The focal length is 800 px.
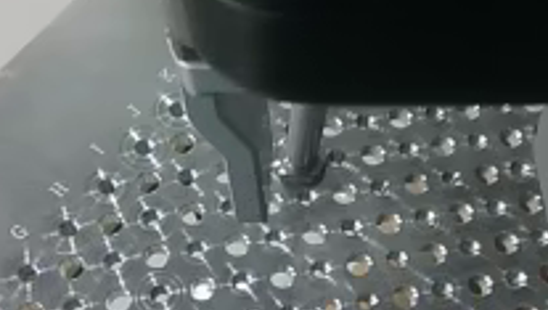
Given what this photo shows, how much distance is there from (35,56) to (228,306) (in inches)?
4.81

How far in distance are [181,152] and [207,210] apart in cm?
2.6

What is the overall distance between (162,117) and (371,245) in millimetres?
92

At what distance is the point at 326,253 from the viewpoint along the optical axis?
0.29 meters

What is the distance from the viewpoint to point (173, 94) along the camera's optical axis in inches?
12.38

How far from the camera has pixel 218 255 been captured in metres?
0.29

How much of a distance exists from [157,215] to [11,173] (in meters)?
0.05

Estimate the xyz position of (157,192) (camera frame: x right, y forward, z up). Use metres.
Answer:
(-0.042, 0.298, -0.014)

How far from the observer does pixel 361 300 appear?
0.934 feet

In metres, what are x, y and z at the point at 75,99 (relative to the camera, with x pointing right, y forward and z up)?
(-0.074, 0.311, 0.021)

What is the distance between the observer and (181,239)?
0.29m

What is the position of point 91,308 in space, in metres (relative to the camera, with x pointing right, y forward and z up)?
(-0.062, 0.279, -0.052)

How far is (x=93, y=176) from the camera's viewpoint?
29.9 cm

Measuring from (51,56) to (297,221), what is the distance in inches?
4.49

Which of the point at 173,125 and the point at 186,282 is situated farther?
the point at 173,125

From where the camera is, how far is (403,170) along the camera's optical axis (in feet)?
1.00

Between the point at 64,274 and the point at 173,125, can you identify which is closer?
the point at 64,274

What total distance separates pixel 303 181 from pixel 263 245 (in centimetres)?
2.9

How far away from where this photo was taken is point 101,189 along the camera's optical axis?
297 mm

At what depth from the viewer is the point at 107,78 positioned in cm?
31.6
